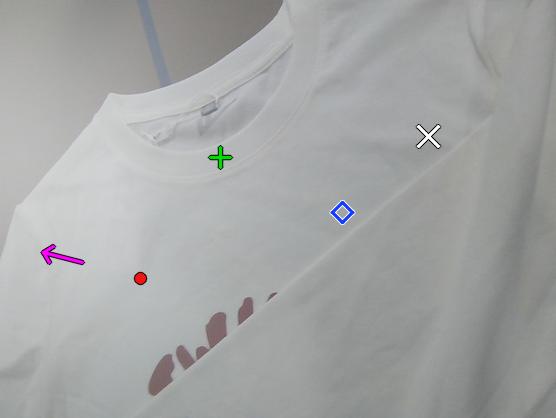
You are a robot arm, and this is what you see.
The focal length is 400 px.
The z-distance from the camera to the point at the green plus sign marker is 30.1 centimeters.
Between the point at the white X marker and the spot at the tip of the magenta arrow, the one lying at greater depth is the spot at the tip of the magenta arrow.
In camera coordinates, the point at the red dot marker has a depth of 31.0 centimeters.
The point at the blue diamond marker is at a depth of 26.5 centimeters.
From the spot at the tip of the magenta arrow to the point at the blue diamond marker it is 26.0 centimeters.
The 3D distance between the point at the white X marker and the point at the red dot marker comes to 23.1 centimeters.
